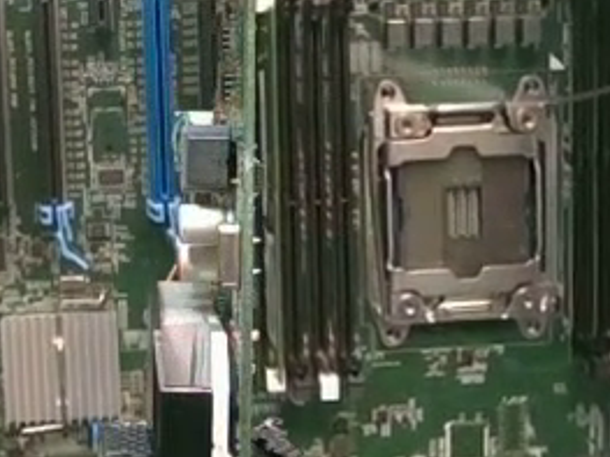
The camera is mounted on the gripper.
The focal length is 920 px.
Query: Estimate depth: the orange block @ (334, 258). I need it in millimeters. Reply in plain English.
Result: The camera can't see the orange block from here.
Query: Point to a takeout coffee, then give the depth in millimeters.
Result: I can't answer that: there isn't a takeout coffee in the photo.
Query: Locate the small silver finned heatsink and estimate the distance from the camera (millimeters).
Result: (54, 370), 340 millimetres
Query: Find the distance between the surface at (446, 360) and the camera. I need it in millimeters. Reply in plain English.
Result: About 376 millimetres from the camera.
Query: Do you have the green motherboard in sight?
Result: Yes
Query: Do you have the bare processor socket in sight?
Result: Yes
